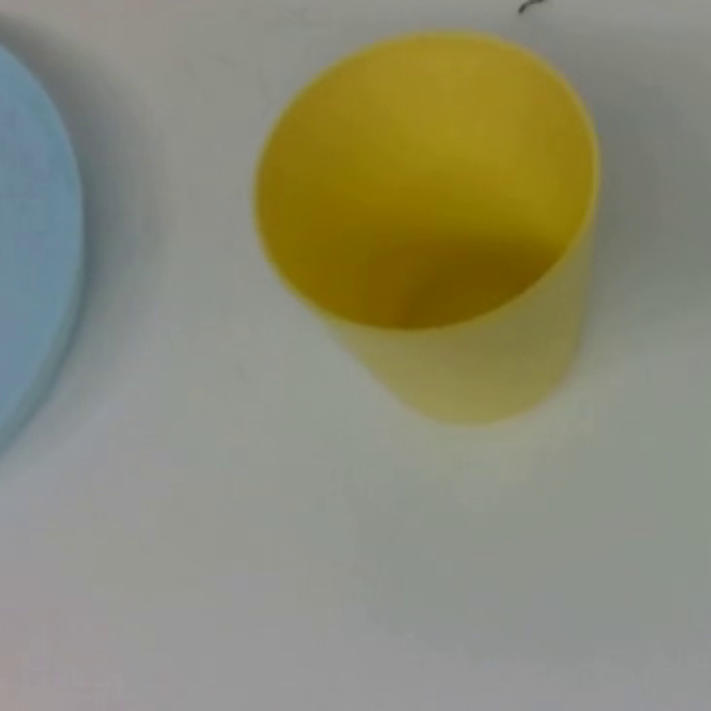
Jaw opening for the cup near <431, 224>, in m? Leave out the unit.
0.075

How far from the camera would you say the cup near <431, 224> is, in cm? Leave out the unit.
33.0

